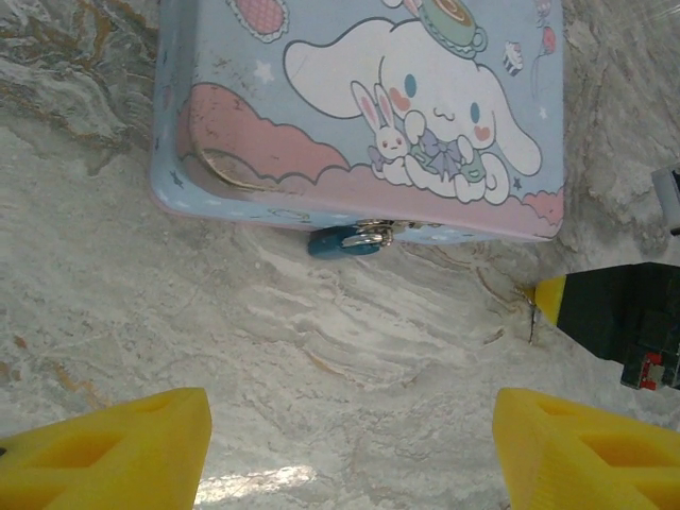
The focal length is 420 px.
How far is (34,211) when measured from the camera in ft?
0.461

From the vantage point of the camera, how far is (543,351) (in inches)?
12.43

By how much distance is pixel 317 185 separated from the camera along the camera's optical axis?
120mm

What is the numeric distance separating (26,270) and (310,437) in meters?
0.137

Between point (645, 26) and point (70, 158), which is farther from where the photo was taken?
point (645, 26)

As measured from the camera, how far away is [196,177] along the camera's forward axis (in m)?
0.107

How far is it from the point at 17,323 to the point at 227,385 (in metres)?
0.079

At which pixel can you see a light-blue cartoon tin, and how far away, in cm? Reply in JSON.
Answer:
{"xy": [352, 96], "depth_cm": 12.9}

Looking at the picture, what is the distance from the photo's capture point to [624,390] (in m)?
0.390

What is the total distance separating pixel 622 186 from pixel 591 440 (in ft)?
1.408

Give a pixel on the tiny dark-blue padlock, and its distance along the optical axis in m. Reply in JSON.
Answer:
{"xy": [346, 241], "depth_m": 0.180}

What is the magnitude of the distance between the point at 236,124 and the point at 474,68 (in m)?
0.107

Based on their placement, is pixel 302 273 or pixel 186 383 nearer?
pixel 186 383

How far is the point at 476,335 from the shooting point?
0.891 ft

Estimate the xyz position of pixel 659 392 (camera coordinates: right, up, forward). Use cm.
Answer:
(34.0, -14.5, 43.5)

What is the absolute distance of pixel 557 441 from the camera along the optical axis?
0.220 ft

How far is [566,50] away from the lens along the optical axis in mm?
360

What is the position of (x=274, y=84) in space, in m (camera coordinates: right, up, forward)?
(-0.017, 0.047, 0.113)

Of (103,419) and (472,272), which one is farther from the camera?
(472,272)
